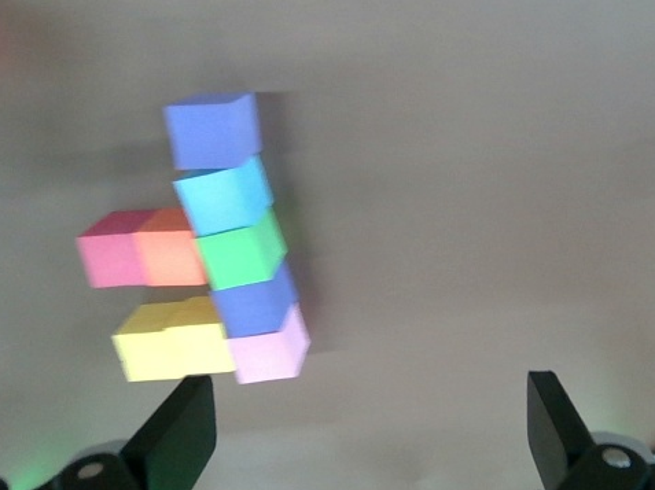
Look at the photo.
tell me up or down in the wrist image to point at the light blue block near (228, 199) up
quick check: the light blue block near (228, 199) left or right of the tool tip left
Tell me the distance between the camera and the light blue block near (228, 199). Measure in inches. 19.7
Is the green block near (240, 255) leftward or rightward of the gripper? left
How far forward along the tool axis does the green block near (240, 255) sit relative to the gripper's fingertips, in inches? 14.0
